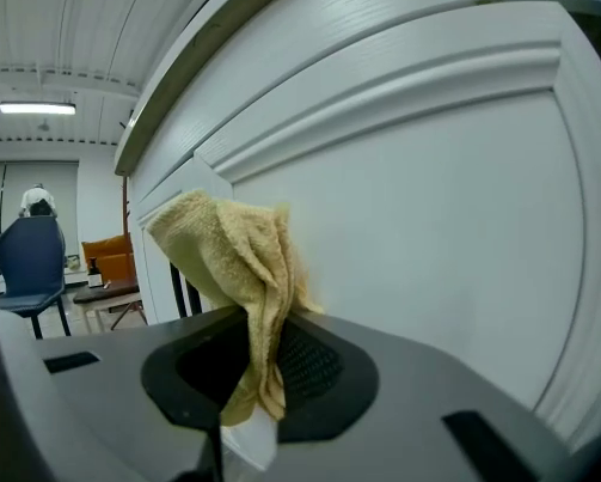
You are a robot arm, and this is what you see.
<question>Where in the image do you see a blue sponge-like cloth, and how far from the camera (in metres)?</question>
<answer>not found</answer>
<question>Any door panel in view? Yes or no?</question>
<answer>yes</answer>
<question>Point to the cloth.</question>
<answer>(x=234, y=266)</answer>
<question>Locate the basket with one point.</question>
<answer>not found</answer>
